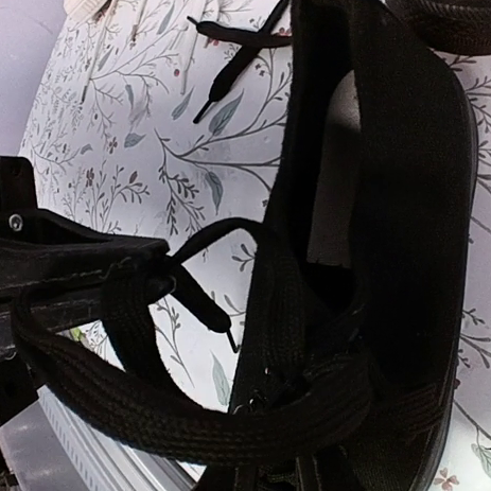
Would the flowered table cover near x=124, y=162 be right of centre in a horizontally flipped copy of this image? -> yes
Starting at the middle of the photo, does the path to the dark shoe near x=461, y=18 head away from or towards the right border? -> towards
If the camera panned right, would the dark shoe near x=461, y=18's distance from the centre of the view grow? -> no
